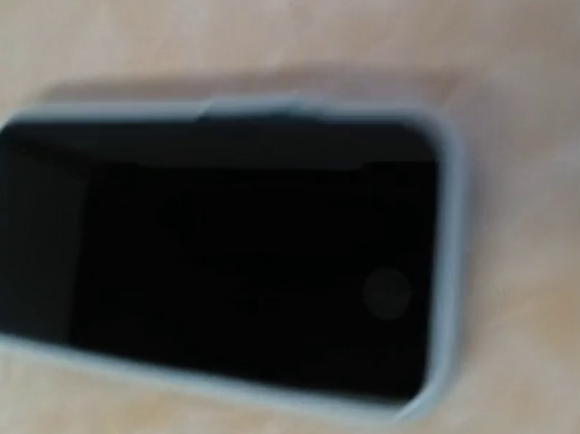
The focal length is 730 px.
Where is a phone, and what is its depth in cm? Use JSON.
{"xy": [262, 247], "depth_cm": 18.2}
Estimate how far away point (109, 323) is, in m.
0.195
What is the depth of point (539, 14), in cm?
17.6
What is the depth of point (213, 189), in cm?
19.2
